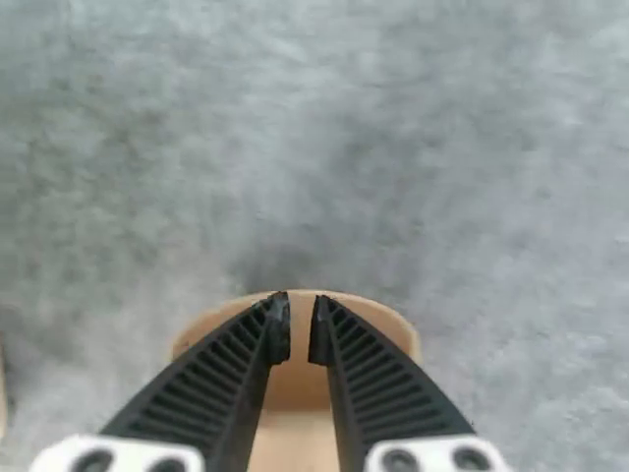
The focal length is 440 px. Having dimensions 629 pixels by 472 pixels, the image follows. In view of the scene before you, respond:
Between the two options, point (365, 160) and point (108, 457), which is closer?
point (108, 457)

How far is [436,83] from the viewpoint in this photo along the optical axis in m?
0.16

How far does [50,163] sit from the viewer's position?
0.499ft

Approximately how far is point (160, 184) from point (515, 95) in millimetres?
132

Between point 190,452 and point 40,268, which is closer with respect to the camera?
point 190,452

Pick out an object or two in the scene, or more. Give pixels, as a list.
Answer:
- brown paper cup (294, 393)

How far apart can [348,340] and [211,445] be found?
4.4 cm

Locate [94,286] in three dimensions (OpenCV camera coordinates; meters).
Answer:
(-0.083, 0.018, 0.160)

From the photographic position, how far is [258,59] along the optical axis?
0.15m

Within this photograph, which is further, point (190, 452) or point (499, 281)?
point (499, 281)

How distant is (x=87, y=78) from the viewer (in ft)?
0.49

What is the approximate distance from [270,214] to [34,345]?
0.10m

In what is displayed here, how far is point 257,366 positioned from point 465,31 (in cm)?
13.3

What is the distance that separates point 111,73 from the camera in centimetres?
14.9

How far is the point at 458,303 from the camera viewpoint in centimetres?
17.5

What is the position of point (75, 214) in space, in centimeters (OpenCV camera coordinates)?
(-8.7, -0.7, 15.6)

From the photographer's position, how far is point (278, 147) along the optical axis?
6.23 inches

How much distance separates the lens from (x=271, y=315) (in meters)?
0.12
